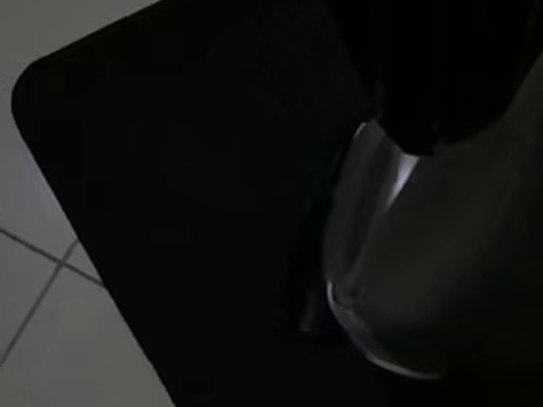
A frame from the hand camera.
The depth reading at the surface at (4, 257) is 59.2 cm.
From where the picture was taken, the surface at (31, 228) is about 59.6 cm away.
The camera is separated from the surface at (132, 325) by 58.4 cm.
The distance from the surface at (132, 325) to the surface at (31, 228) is 10.7 cm.
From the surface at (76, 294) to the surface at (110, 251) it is 4.1 cm.
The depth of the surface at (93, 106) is 60.8 cm.
